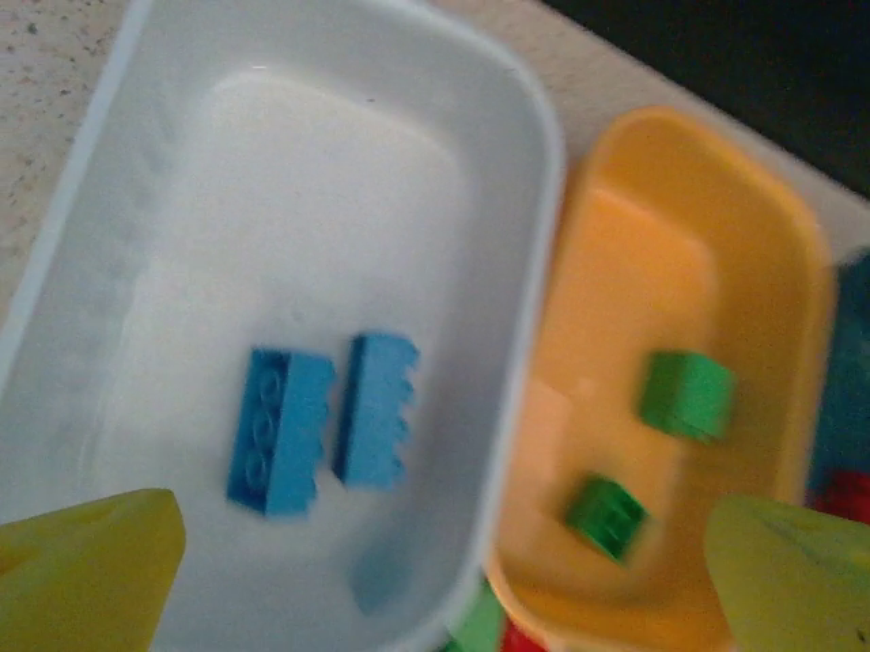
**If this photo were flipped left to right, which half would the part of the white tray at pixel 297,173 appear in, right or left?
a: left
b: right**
b

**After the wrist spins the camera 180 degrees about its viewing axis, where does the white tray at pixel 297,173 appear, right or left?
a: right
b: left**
a

